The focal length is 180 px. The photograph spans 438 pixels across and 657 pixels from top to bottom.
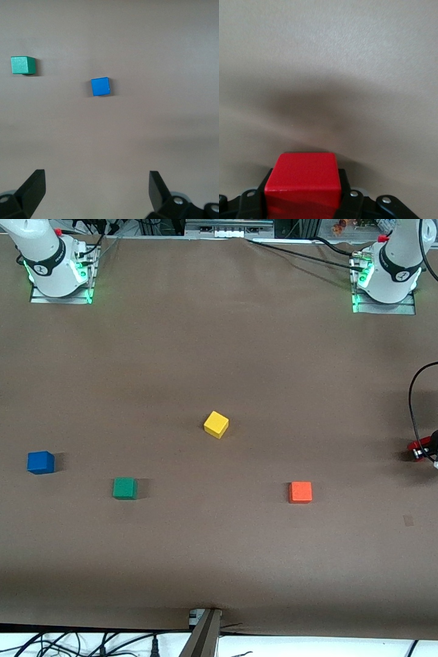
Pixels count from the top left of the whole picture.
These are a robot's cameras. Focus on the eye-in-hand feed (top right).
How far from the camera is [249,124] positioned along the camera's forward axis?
0.481ft

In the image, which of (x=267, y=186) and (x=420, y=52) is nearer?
(x=267, y=186)

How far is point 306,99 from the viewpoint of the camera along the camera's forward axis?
141 mm

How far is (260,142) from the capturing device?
150mm

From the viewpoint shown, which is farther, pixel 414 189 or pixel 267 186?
pixel 414 189

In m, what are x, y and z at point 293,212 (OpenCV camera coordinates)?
(-0.024, 0.069, 0.115)

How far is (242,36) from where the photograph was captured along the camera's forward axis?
13.0cm

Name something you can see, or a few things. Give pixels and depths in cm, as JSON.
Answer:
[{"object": "red block", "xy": [303, 180], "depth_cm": 11.8}]

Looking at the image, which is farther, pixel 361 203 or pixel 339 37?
pixel 339 37

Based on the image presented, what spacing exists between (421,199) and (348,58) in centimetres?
14.0

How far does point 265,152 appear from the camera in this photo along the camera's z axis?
6.01 inches

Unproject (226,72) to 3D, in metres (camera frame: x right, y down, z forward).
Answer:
(-0.082, -0.029, 0.137)

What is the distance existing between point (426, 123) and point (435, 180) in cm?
5.4

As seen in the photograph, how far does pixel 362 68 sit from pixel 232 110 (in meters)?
0.111

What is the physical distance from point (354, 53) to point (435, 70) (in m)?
0.062

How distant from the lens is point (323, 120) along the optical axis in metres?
0.145

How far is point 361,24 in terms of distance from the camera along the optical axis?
128 mm

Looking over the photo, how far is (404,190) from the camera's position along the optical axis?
16.0 cm
